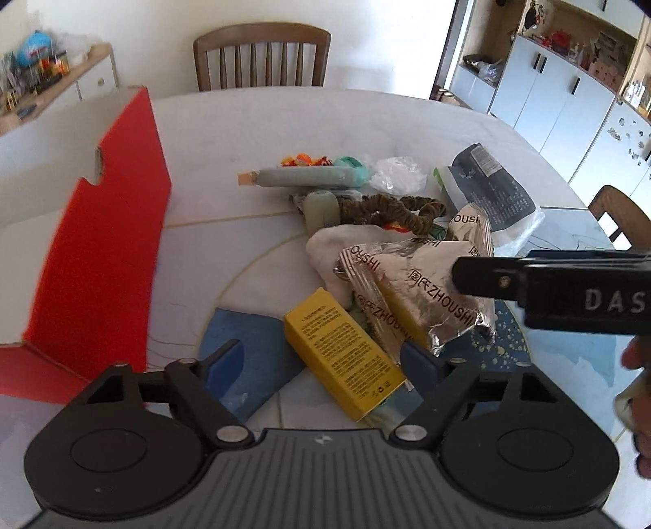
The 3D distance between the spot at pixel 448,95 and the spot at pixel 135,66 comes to 2.688 meters.
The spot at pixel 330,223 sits 0.206 meters from the camera.
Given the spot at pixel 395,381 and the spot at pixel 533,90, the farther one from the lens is the spot at pixel 533,90.
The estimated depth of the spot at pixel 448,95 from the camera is 2.401 meters.
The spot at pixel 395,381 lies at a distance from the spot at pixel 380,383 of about 0.008 meters.
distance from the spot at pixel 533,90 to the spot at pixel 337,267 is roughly 2.449 meters
